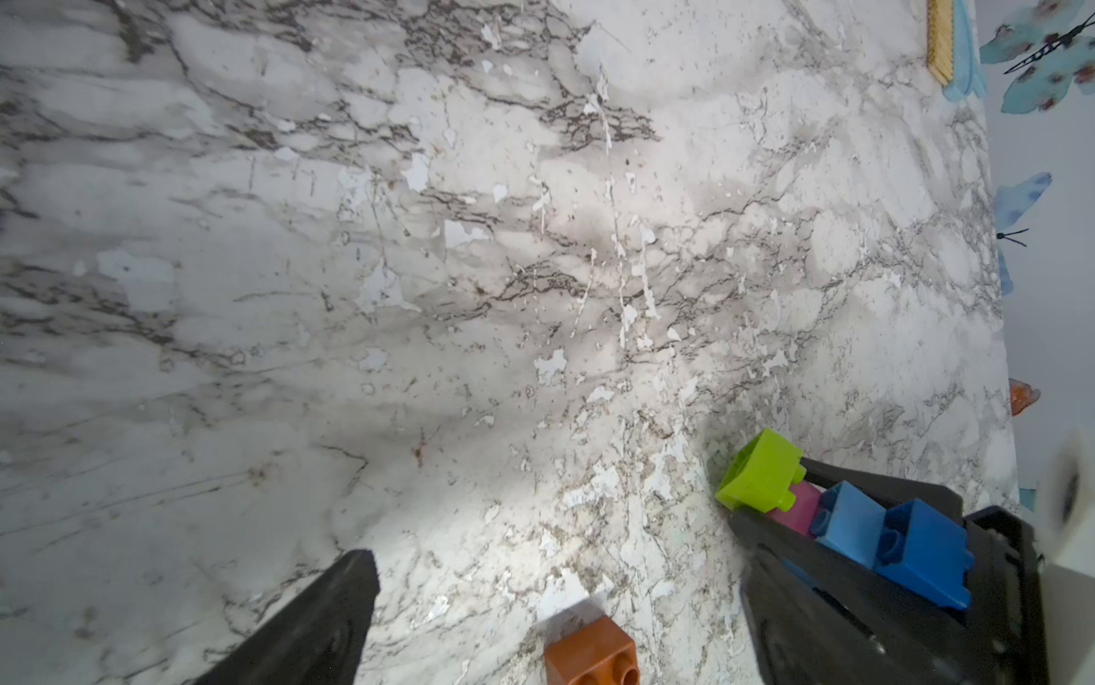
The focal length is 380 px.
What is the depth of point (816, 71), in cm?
27.4
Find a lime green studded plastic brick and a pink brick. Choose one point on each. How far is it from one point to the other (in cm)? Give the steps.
Lime green studded plastic brick: at (766, 469), depth ~ 17.6 cm
Pink brick: at (796, 519), depth ~ 17.4 cm
Offset across the image ~ 2.4 cm
Depth offset = 17.6 - 17.4 = 0.2 cm
Straight-line distance = sqrt(offset across the image**2 + depth offset**2) = sqrt(2.4**2 + 0.2**2) = 2.4 cm
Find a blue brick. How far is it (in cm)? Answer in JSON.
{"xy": [925, 560], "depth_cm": 14.6}
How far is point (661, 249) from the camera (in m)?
0.193
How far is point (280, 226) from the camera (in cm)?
11.7
